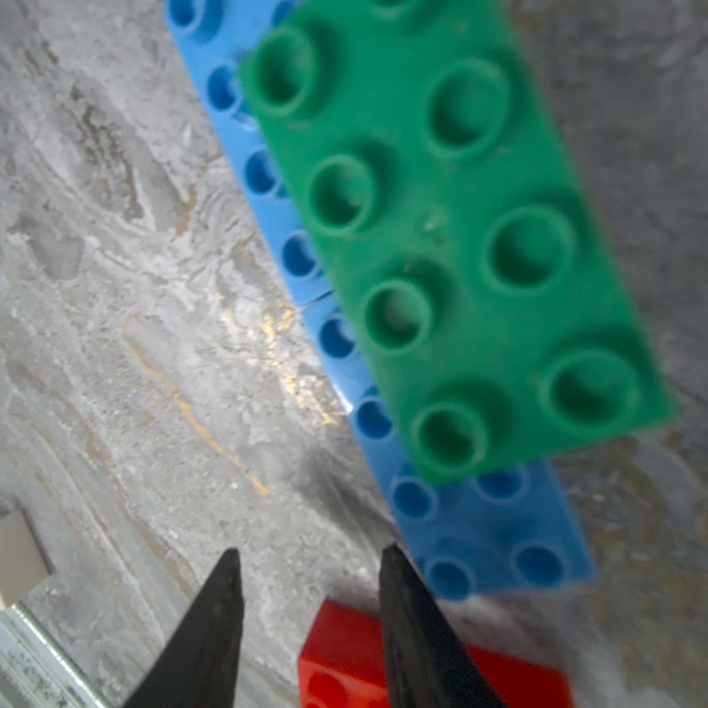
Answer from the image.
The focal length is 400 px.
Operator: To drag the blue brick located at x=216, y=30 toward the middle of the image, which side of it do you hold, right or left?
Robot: right
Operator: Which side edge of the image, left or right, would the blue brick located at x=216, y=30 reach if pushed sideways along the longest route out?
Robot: right
